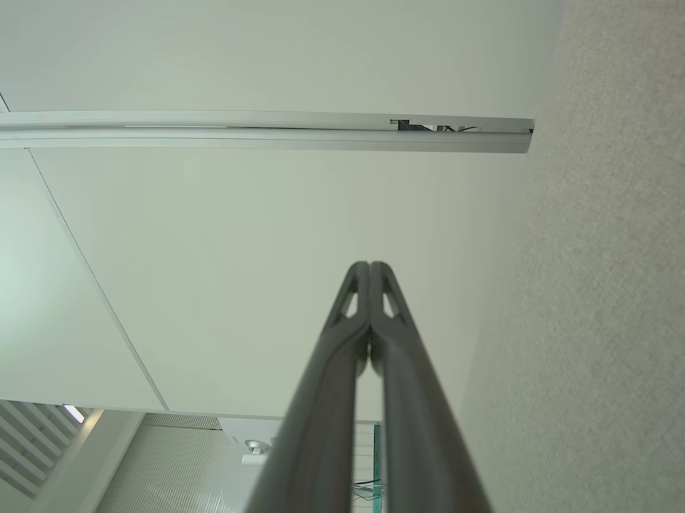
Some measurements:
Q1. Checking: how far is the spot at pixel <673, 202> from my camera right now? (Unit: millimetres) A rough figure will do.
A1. about 152 mm

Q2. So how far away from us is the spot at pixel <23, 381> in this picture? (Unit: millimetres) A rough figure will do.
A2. about 1267 mm

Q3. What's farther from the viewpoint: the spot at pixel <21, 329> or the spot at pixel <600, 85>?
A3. the spot at pixel <21, 329>

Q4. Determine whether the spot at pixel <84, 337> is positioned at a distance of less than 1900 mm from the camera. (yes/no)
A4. yes

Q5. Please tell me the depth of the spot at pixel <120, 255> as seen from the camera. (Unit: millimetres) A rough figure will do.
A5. about 903 mm

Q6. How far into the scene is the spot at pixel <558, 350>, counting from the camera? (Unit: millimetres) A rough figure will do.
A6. about 260 mm

